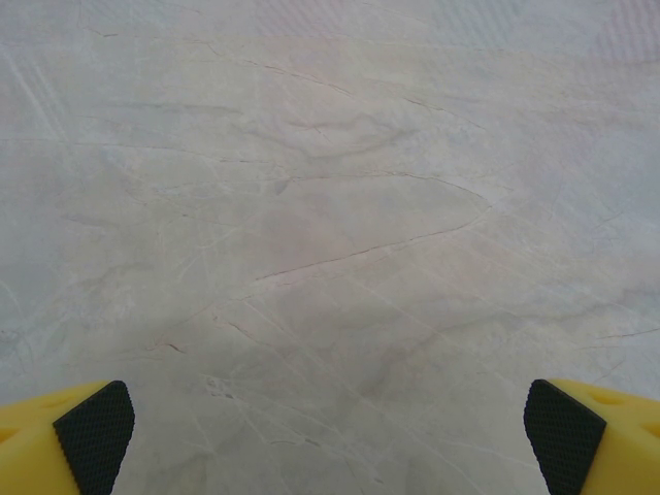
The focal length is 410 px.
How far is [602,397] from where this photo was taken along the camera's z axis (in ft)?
0.254

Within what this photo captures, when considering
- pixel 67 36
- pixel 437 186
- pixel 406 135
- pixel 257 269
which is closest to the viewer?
pixel 257 269

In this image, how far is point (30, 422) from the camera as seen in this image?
0.070 meters

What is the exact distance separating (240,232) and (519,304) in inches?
4.78

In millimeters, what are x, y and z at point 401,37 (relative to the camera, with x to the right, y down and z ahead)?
(54, -147, 280)

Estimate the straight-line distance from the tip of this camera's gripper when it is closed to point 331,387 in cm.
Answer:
5.3

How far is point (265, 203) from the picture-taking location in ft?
0.617

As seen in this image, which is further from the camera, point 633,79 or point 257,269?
point 633,79

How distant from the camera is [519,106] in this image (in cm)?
24.2

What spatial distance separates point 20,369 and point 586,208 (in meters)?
0.251

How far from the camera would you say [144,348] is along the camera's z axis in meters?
0.147

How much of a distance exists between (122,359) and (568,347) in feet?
0.554

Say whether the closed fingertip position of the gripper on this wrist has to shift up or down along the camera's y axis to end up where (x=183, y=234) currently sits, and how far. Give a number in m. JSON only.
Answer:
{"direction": "up", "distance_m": 0.041}

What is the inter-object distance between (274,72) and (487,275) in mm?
174

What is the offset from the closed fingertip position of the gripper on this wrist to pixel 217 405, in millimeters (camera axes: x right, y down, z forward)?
(-37, 18, 45)

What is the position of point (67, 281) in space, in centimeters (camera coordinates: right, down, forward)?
(-10.3, 1.3, 16.0)

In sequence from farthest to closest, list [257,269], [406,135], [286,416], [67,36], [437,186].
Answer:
[67,36], [406,135], [437,186], [257,269], [286,416]

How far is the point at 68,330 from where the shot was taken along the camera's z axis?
0.490ft

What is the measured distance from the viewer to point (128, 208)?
0.182 metres

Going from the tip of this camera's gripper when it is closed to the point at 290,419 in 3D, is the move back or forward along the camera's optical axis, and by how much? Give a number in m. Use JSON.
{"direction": "forward", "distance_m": 0.044}

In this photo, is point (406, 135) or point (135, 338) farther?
point (406, 135)

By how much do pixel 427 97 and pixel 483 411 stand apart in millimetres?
180

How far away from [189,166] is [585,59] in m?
0.274

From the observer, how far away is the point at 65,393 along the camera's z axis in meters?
0.082

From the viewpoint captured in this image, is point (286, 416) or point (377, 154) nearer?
point (286, 416)

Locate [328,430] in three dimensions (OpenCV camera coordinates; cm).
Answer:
(0.1, 6.1, 13.5)

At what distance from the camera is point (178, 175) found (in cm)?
19.5
